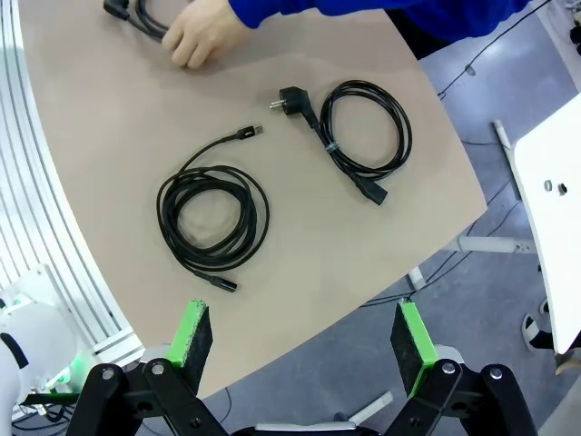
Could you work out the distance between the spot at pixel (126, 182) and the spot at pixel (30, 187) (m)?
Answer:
0.293 m.
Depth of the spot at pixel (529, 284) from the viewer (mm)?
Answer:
1702 mm.
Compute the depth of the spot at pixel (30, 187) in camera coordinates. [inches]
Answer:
18.8 in.
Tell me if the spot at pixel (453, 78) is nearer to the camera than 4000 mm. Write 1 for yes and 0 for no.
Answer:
1
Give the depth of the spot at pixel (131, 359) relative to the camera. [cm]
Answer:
51.6 cm.
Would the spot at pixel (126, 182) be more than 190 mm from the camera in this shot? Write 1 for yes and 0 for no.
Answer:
1
